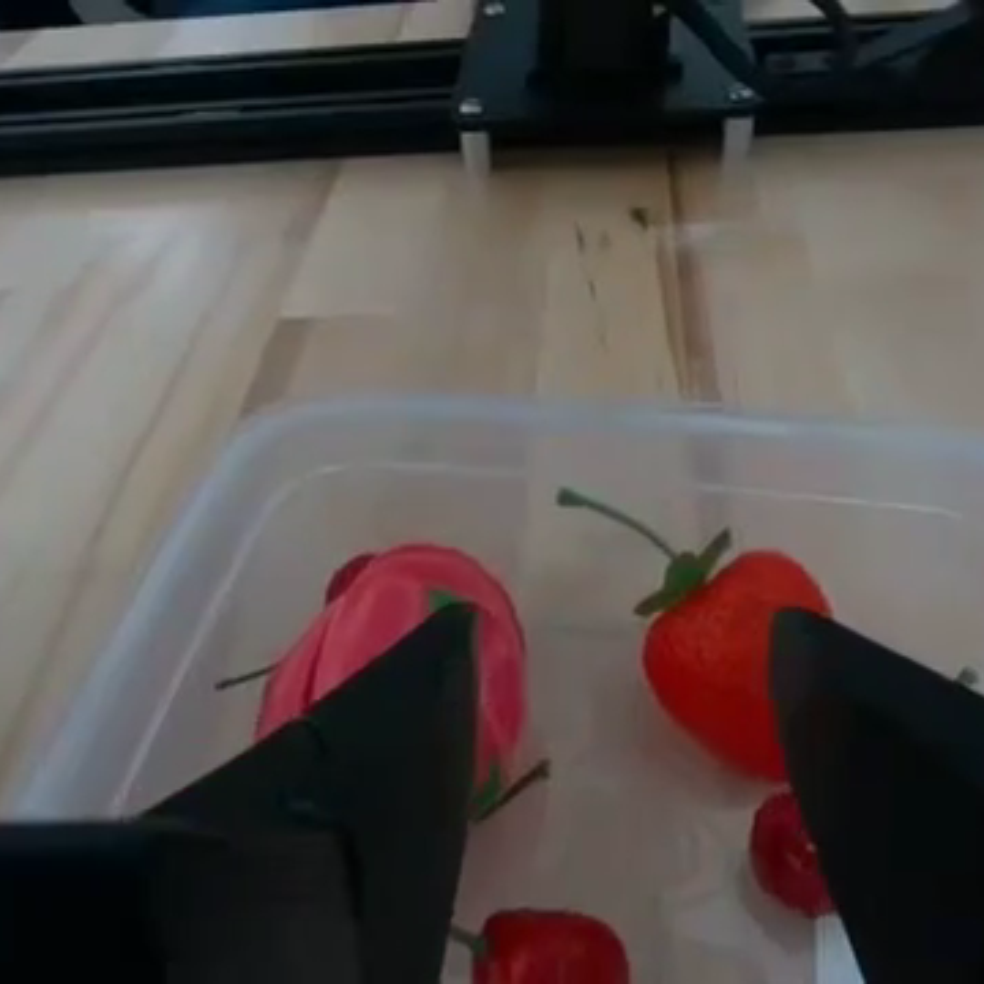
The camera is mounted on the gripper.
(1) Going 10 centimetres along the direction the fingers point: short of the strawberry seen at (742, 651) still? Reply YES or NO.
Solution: NO.
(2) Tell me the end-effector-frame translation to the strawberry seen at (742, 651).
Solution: 2.7 centimetres to the right, 3.0 centimetres down, 5.4 centimetres forward.
